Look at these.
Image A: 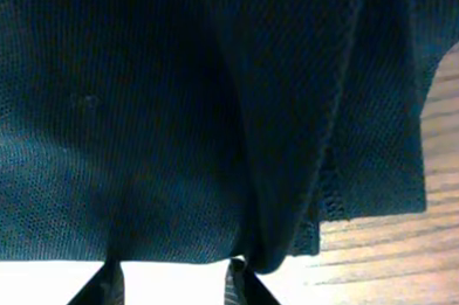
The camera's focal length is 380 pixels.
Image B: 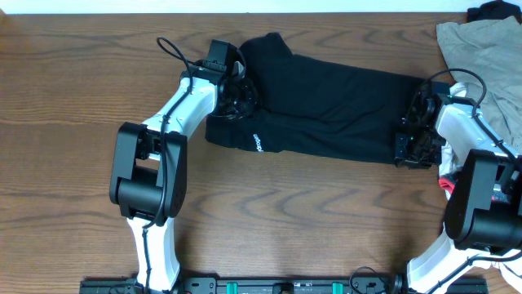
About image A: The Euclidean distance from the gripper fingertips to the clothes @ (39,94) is 6 centimeters.
